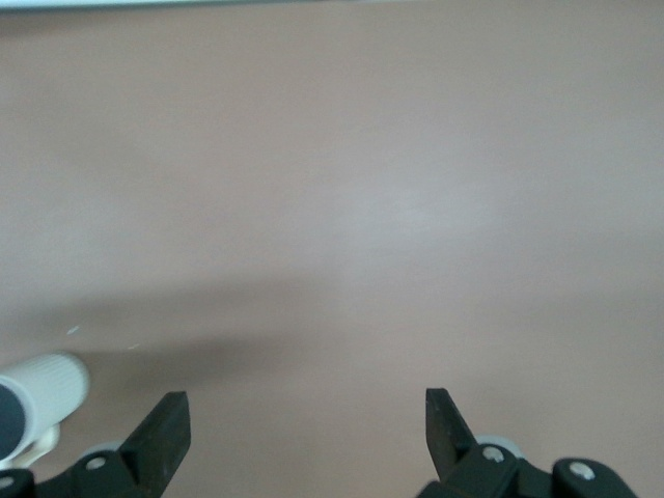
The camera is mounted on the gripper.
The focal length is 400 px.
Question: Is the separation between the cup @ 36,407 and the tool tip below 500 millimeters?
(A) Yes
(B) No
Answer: (A) Yes

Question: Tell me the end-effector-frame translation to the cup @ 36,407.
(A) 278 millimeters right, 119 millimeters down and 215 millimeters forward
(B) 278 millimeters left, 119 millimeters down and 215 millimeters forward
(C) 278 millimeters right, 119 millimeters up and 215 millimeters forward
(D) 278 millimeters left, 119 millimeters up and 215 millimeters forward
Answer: (B) 278 millimeters left, 119 millimeters down and 215 millimeters forward

